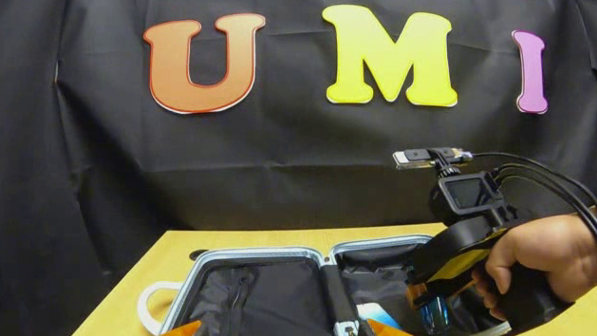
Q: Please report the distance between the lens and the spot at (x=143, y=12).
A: Approximately 24.6 inches.
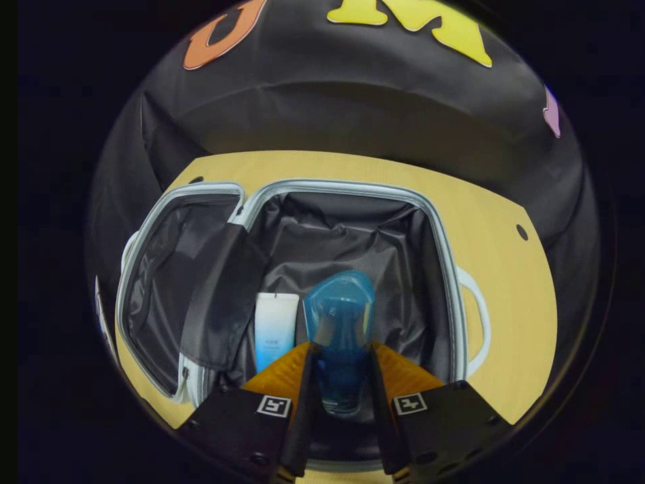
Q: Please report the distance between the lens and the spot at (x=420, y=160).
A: Approximately 21.1 inches.
